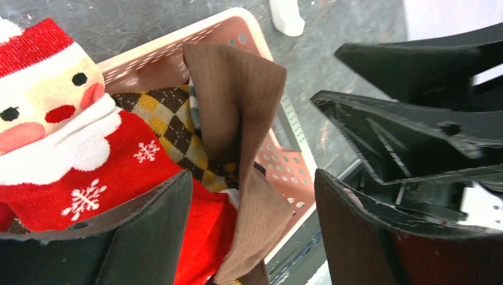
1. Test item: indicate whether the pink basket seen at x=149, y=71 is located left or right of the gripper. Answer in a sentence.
For alignment with the pink basket seen at x=149, y=71, the direction of travel is left.
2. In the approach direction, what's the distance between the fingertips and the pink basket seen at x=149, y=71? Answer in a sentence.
The approach-axis offset between the TCP and the pink basket seen at x=149, y=71 is 12.6 cm.
